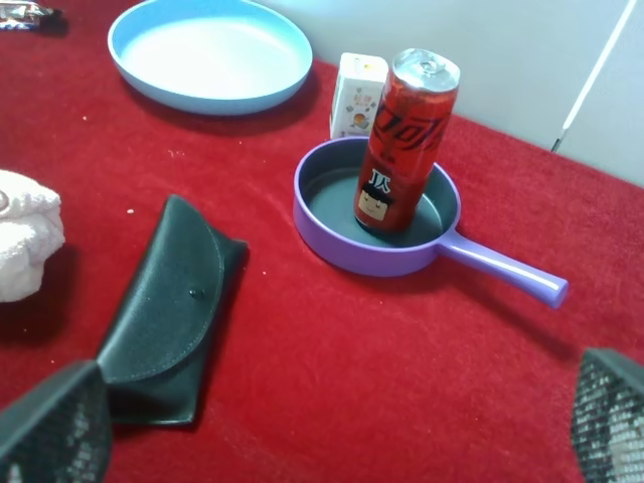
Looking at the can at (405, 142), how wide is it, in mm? 52 millimeters.
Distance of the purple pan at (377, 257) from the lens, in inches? 18.9 inches.
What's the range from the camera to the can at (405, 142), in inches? 17.8 inches.
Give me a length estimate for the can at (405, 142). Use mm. 158 millimeters.
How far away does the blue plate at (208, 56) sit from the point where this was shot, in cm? 68.3 centimeters.
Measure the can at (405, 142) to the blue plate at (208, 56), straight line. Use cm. 32.5 centimeters.
